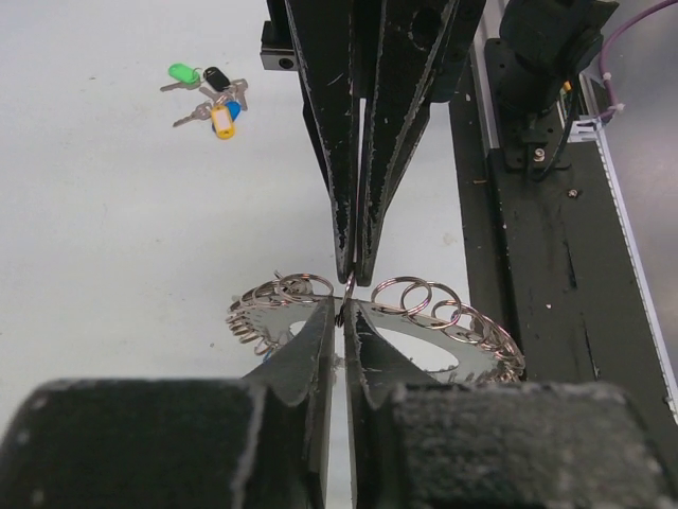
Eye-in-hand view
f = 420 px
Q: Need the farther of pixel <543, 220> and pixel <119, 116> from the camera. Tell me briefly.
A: Measured from the camera, the farther of pixel <543, 220> and pixel <119, 116> is pixel <119, 116>.
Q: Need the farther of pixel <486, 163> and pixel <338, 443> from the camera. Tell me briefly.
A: Measured from the camera, the farther of pixel <486, 163> and pixel <338, 443> is pixel <486, 163>.
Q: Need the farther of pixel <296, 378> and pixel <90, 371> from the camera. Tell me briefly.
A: Measured from the camera, the farther of pixel <296, 378> and pixel <90, 371> is pixel <90, 371>.
